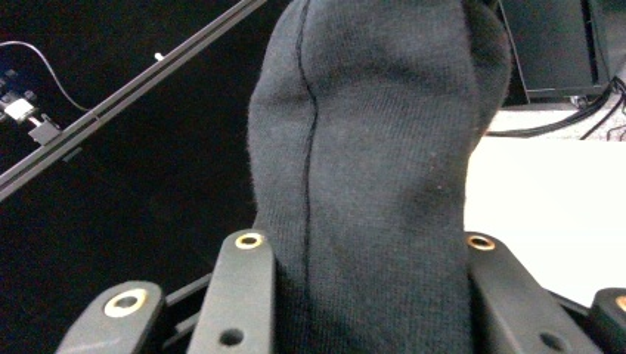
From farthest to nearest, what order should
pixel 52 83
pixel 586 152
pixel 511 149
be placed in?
pixel 52 83, pixel 511 149, pixel 586 152

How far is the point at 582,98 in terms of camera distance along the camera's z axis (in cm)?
119.6

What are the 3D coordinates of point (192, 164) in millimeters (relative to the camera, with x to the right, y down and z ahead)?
(-330, -34, 884)

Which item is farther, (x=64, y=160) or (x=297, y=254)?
(x=64, y=160)

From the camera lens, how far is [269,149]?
0.08 meters

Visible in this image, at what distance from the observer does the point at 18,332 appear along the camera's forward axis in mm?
752

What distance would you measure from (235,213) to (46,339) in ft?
1.80

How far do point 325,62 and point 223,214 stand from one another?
0.96 metres

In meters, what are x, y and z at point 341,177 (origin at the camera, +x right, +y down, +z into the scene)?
(0.006, 0.000, 0.067)

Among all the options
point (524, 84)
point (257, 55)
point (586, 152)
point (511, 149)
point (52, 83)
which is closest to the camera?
point (586, 152)

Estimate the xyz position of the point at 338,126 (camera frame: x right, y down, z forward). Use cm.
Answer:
(0.6, -1.1, 7.0)

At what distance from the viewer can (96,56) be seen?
73.7 centimetres

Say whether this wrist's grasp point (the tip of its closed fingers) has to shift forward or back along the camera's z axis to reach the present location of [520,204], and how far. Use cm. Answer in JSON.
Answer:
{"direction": "forward", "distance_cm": 21.8}

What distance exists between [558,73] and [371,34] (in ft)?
4.79

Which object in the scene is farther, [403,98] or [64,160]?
[64,160]

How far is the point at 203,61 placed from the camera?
2.721 feet

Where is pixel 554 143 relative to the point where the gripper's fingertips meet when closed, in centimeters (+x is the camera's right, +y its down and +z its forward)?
(26.6, -4.4, 24.9)

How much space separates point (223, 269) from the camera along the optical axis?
6.7cm

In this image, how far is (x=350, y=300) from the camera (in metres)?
0.07

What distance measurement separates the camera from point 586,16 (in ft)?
3.43

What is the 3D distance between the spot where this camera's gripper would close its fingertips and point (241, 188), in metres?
0.91

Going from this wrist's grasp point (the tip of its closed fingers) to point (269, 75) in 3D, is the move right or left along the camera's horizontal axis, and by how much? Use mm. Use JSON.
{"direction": "left", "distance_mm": 19}

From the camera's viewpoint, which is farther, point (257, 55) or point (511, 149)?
point (257, 55)

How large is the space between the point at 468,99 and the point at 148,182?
2.932 feet

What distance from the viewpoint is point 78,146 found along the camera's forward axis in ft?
2.40

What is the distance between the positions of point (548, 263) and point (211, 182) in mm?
824
